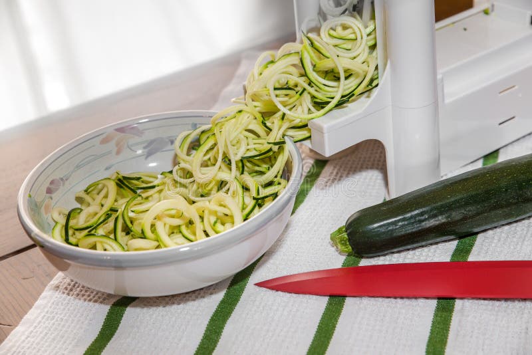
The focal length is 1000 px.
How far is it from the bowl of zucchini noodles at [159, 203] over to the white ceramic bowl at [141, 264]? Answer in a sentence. The white ceramic bowl at [141, 264] lies at a distance from the bowl of zucchini noodles at [159, 203] of about 2.7 in.
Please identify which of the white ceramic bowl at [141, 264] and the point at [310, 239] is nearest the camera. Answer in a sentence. Of the point at [310, 239] and the white ceramic bowl at [141, 264], the one nearer the lens is the white ceramic bowl at [141, 264].
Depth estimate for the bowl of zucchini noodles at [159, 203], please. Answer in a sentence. In camera coordinates, the bowl of zucchini noodles at [159, 203] has a depth of 29.1 in.
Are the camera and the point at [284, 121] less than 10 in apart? no
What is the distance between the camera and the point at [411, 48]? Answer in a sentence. Along the camera's viewing axis, the point at [411, 48] is 30.2 in out.
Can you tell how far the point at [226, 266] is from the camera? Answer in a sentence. The estimated depth of the point at [226, 266] from the camera is 27.9 in.
